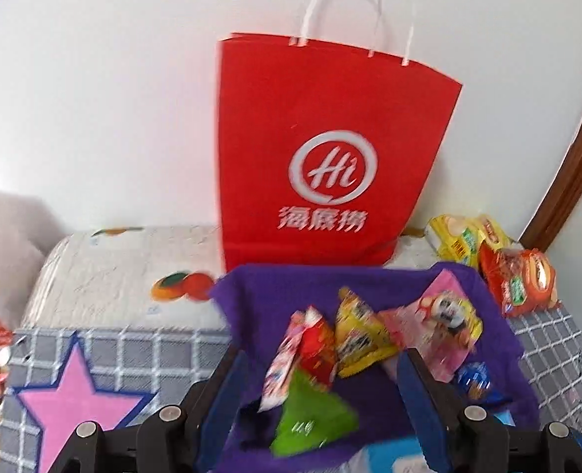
Estimate depth: point (415, 122). Use cm. Just the number. Answer: 26.4
Estimate depth: point (314, 287). Use cm. Just the number. Answer: 35.5
Estimate depth: point (348, 316). Use cm. Just the number. Answer: 29.1
